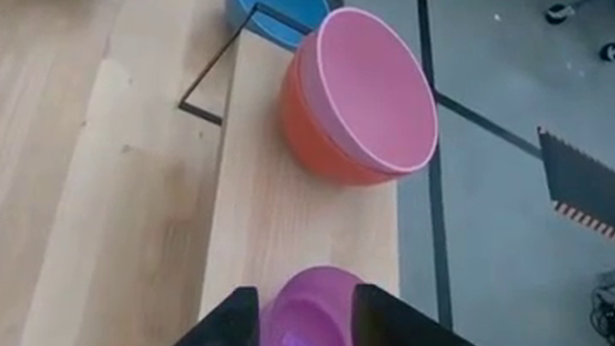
Depth-wise, of point 393,321 and point 586,149, the nearer is point 393,321.
By my estimate, point 530,316 is 2.27 meters from the camera.
By my estimate, point 52,23 is 0.60 meters from the camera.
The depth of point 31,38 is 0.57 meters.
In the depth comparison of point 422,28 and point 557,11, the closer one is point 422,28.
Measured in 3D, the distance from point 422,28 to point 52,23 is 2.35 meters.
